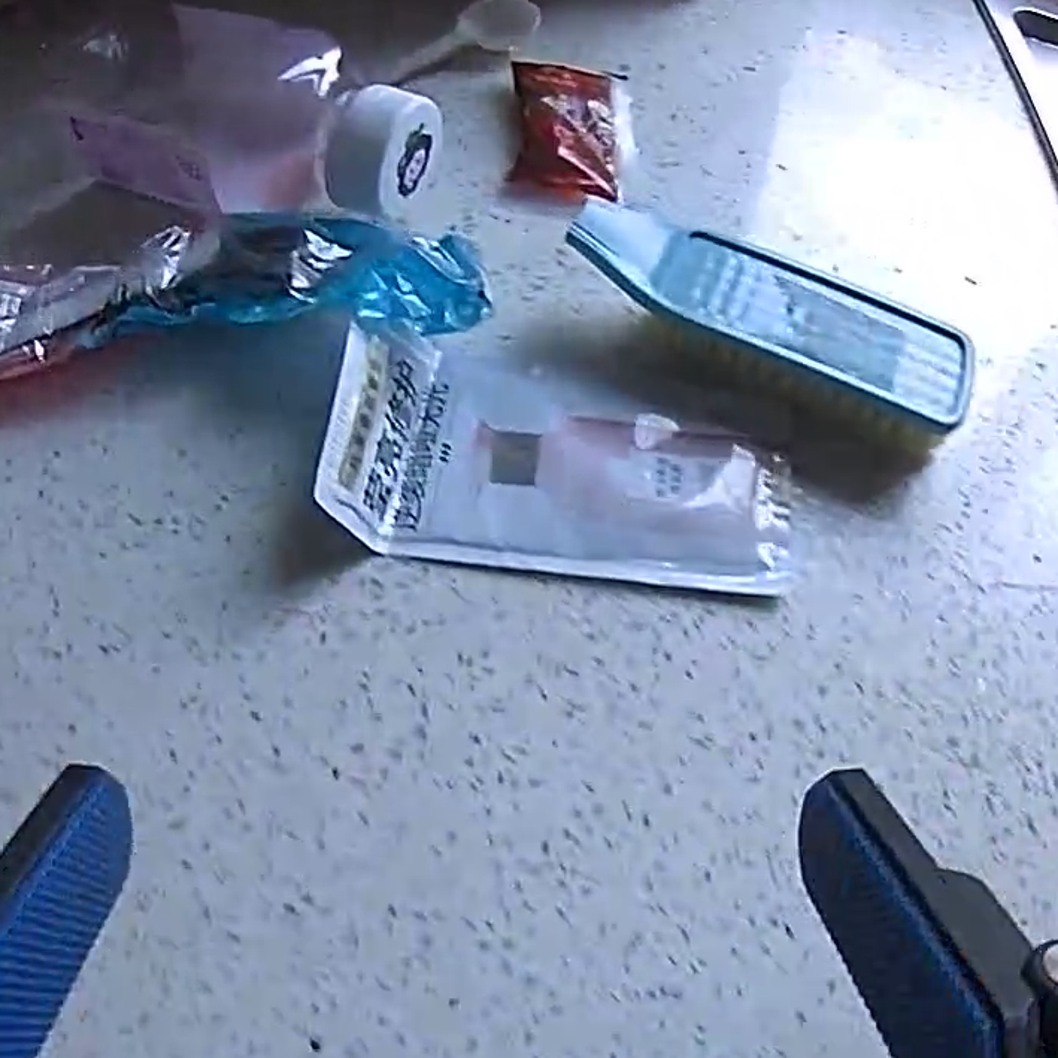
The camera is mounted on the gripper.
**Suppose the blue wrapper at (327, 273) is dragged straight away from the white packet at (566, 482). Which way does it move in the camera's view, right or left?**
left

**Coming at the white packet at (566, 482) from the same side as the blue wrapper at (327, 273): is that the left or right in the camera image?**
left

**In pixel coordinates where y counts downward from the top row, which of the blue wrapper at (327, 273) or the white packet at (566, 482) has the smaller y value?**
the blue wrapper

